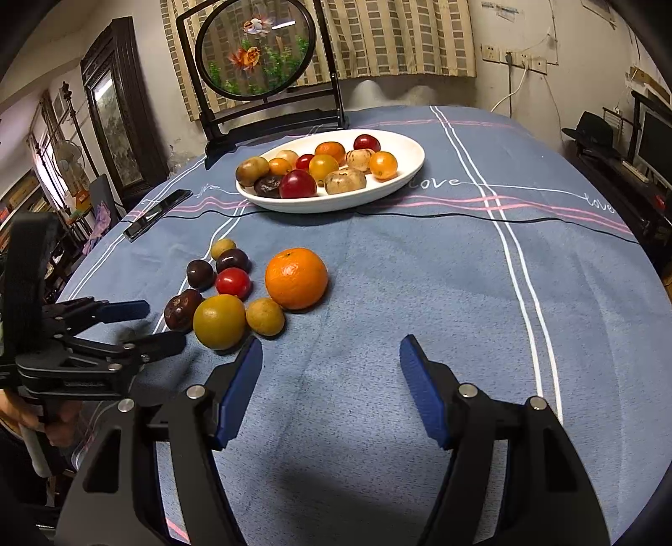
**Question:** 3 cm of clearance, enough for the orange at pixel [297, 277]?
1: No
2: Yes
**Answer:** 1: No

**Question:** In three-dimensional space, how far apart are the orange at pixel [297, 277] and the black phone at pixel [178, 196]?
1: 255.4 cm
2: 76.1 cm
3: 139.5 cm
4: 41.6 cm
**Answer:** 4: 41.6 cm

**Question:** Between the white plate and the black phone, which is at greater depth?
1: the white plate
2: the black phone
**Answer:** 2: the black phone

